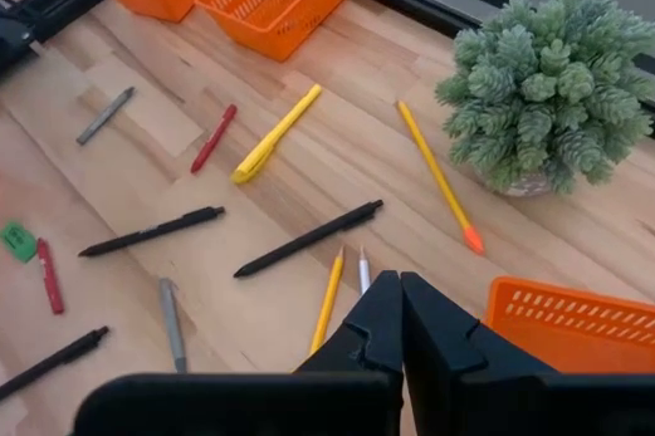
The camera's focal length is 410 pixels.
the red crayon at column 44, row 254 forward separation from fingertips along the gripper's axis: 0.259 metres
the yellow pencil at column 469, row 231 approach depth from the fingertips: 0.220 metres
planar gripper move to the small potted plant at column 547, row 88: 0.099 metres right, 0.043 metres up
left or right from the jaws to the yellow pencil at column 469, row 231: right
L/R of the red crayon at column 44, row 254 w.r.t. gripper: left
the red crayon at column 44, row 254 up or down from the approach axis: down
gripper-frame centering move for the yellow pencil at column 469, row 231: 0.077 metres right, 0.075 metres down
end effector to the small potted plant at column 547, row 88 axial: 0.158 metres
